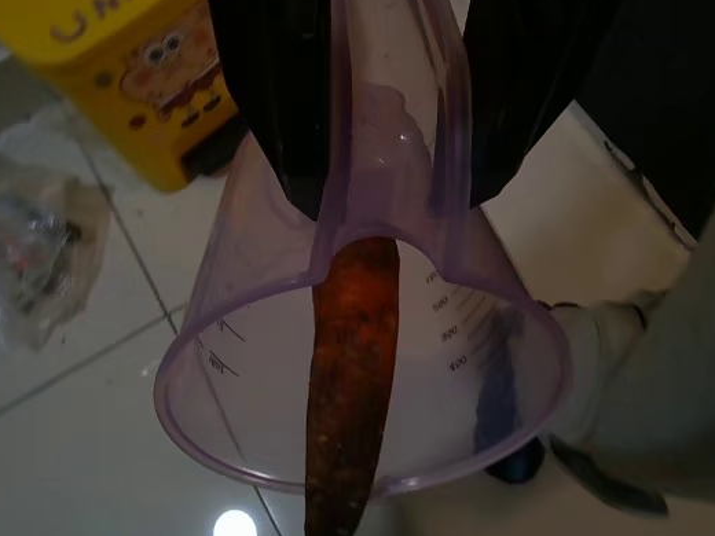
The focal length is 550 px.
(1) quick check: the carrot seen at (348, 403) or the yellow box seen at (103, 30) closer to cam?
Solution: The carrot
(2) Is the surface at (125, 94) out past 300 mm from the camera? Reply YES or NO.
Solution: YES
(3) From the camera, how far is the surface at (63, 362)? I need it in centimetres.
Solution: 59.8 cm
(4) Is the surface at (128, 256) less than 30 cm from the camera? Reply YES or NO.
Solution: NO
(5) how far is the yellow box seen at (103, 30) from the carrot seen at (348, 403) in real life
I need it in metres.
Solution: 0.416 m
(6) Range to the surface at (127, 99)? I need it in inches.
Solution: 18.9 in
